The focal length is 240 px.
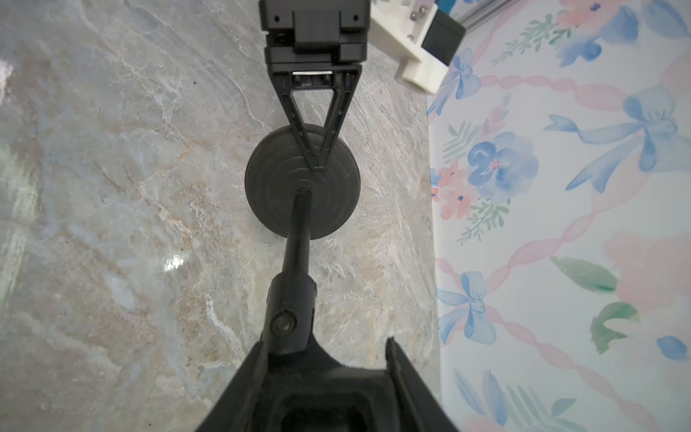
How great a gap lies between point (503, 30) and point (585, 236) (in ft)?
1.63

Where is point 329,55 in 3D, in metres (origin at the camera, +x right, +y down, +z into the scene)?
(-0.001, -0.101, 0.164)

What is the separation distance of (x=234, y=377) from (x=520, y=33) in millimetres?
829

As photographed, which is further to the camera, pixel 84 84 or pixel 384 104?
pixel 384 104

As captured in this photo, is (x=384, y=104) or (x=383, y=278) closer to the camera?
(x=383, y=278)

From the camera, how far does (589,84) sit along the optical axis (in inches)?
18.34

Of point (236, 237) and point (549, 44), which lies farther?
point (549, 44)

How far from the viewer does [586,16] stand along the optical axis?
1.597 feet

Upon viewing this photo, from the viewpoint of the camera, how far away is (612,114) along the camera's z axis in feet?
1.44

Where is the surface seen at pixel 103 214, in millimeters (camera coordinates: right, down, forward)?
(-197, -2, 210)

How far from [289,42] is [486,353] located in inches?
25.23

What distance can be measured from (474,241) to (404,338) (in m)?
0.28

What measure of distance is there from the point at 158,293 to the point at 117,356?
0.05 m

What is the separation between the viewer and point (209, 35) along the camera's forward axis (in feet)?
0.96

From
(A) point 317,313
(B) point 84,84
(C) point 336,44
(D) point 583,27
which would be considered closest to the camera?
(C) point 336,44

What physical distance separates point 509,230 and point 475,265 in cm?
10.3

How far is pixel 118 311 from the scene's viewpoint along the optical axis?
0.683ft

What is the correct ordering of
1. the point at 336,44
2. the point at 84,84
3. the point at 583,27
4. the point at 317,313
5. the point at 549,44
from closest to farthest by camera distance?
the point at 336,44, the point at 84,84, the point at 317,313, the point at 583,27, the point at 549,44

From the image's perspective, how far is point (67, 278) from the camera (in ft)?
0.63

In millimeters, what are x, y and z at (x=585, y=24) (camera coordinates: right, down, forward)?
(514, -359, 486)

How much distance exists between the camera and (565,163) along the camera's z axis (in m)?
0.47

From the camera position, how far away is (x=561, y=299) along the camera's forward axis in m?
0.45

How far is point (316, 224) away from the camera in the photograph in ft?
0.80
